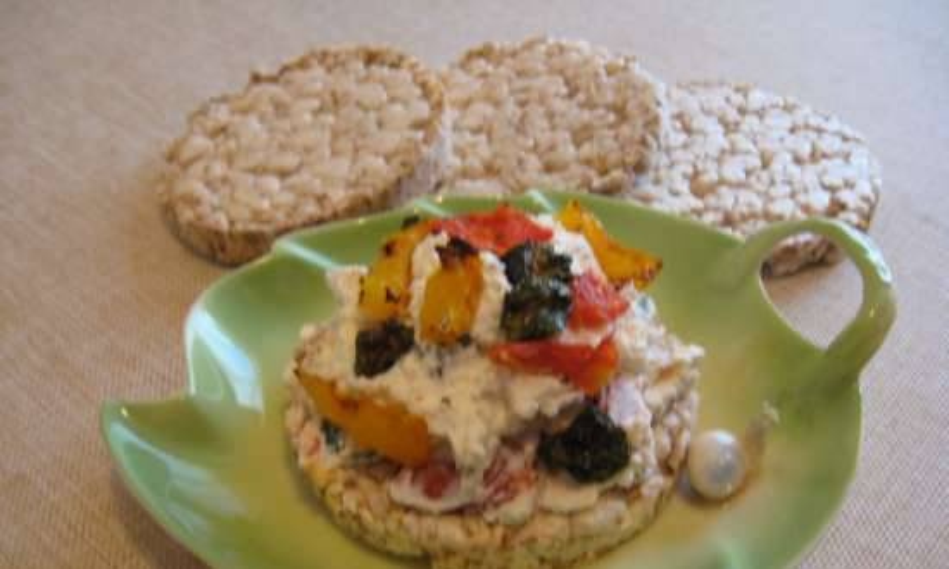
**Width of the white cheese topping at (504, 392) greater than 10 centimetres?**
no

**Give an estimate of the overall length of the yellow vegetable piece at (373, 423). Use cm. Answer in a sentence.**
At full length, the yellow vegetable piece at (373, 423) measures close to 3.2 centimetres.

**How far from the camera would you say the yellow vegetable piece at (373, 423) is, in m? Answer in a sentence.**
The yellow vegetable piece at (373, 423) lies at roughly 0.322 metres from the camera.

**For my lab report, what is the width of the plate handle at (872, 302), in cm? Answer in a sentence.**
The breadth of the plate handle at (872, 302) is about 3.6 centimetres.

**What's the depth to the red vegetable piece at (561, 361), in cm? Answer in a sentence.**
In this image, the depth of the red vegetable piece at (561, 361) is roughly 31.7 centimetres.

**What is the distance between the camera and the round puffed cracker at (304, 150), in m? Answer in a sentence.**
The camera sees the round puffed cracker at (304, 150) at a depth of 0.452 metres.

